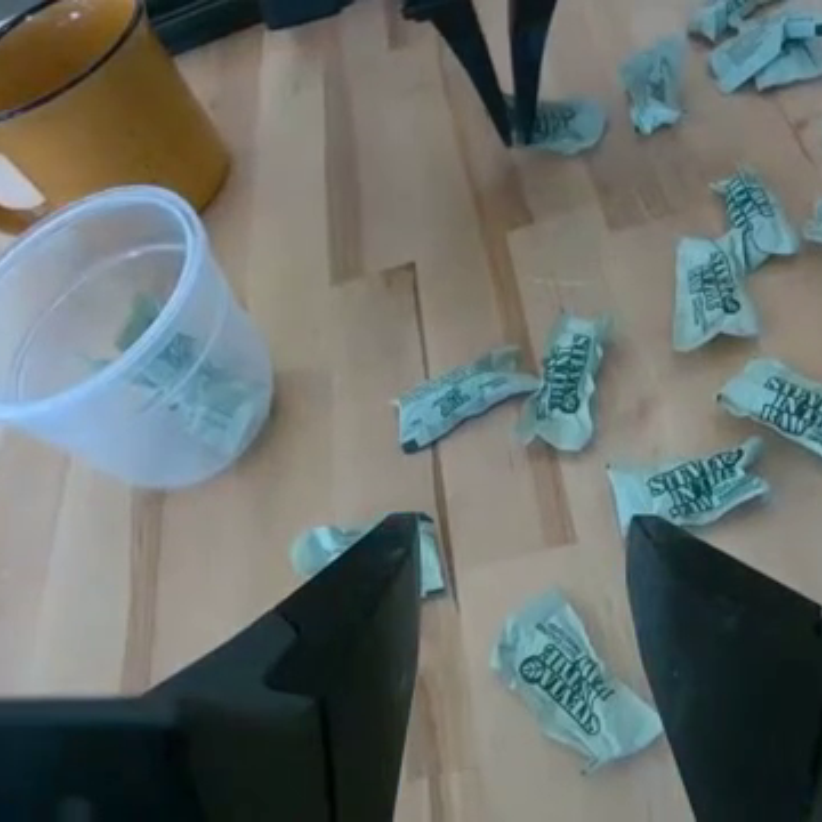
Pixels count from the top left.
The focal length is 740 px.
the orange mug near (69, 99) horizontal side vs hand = left
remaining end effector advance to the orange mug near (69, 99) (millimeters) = 269
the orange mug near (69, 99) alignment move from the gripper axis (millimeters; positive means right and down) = (-190, -78)
